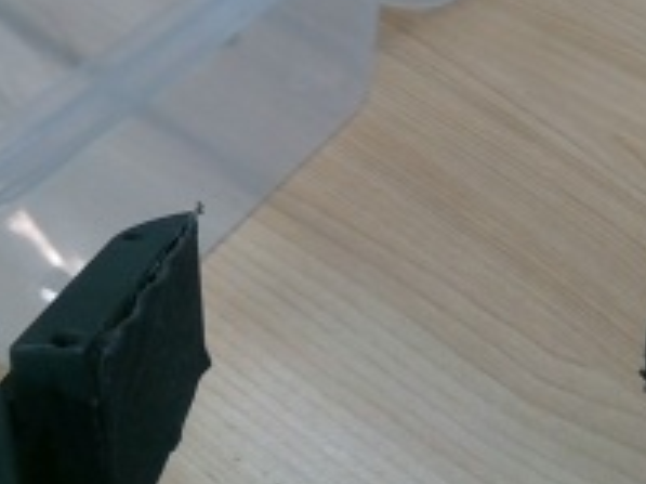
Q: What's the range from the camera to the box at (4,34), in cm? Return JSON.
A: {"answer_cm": 29.2}
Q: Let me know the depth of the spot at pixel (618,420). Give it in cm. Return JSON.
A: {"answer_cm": 21.3}
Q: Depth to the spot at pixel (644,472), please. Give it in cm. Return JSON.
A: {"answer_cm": 20.5}
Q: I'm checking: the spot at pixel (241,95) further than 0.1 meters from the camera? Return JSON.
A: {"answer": true}
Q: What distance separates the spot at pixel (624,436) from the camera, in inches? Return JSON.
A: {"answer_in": 8.3}
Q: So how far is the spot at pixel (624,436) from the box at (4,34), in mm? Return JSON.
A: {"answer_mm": 277}
